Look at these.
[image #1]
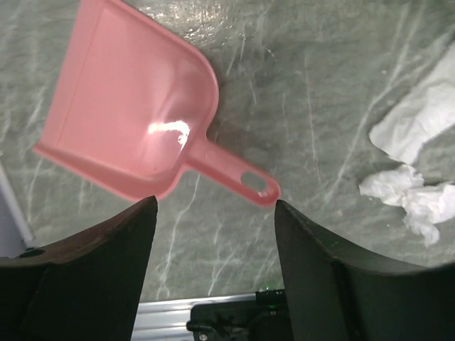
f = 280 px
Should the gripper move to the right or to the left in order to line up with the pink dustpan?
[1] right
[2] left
2
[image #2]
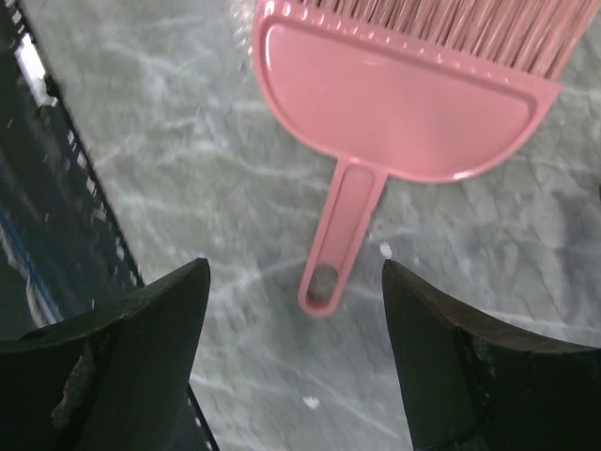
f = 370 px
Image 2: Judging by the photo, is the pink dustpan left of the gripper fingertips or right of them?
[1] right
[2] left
1
